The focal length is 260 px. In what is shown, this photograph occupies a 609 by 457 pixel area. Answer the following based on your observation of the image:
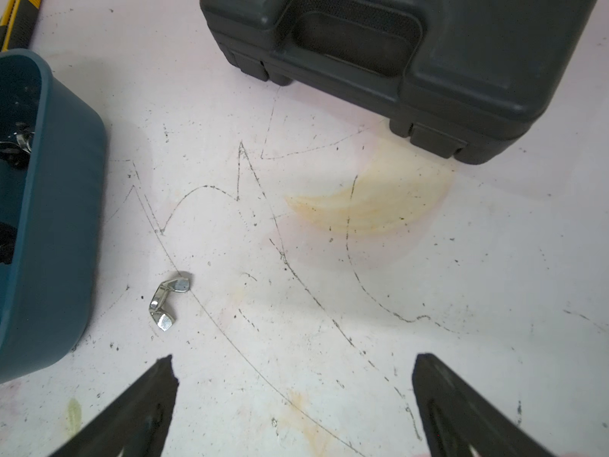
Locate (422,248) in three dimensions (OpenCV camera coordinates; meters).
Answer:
(0.082, 0.013, 0.182)

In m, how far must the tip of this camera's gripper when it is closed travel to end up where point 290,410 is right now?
0.101

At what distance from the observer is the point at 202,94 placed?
237 mm

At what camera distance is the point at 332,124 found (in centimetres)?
21.1

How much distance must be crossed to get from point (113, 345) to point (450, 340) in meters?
0.249

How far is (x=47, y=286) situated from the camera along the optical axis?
0.549 ft

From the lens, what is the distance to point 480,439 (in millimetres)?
67

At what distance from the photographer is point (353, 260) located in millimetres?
187

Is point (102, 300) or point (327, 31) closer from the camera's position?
point (327, 31)

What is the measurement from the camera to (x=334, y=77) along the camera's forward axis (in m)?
0.171

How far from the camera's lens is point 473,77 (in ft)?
0.437

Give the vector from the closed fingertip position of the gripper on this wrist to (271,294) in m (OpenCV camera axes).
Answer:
(-0.021, -0.003, 0.095)

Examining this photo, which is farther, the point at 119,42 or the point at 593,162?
the point at 119,42

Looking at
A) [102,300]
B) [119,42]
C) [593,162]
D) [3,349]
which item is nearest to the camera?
[3,349]

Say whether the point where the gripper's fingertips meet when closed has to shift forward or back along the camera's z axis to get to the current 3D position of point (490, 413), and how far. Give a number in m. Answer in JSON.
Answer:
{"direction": "back", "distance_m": 0.027}

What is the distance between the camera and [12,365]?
5.97 inches

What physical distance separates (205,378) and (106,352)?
89 mm

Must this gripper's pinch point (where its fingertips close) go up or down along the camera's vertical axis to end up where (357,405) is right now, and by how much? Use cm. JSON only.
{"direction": "down", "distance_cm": 5.7}

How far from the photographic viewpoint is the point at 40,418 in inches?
7.75

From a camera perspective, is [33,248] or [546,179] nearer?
[33,248]

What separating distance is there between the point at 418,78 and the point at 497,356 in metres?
0.161

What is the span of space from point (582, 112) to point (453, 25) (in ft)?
0.408

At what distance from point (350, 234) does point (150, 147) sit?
0.200 m

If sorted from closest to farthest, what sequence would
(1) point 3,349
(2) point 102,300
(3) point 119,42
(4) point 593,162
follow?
(1) point 3,349 < (4) point 593,162 < (2) point 102,300 < (3) point 119,42

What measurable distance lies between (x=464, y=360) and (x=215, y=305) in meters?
0.173

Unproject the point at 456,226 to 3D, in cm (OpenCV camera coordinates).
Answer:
(10.5, -0.1, 18.2)

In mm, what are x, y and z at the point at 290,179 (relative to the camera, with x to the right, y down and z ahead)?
(-11, -37, 207)
